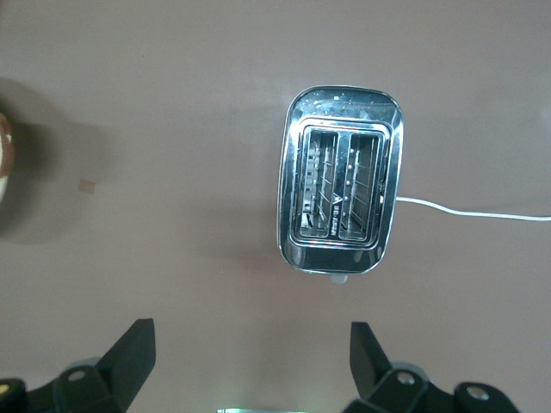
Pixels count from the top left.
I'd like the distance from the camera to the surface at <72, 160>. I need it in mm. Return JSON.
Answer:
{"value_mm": 616}
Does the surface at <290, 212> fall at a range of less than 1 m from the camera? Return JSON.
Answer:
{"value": true}
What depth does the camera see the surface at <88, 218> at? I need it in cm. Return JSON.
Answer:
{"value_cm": 63.6}
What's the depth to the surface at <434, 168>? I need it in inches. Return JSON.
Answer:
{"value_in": 24.1}
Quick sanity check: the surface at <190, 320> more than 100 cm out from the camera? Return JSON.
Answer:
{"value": false}
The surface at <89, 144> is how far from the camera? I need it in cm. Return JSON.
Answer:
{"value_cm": 61.1}
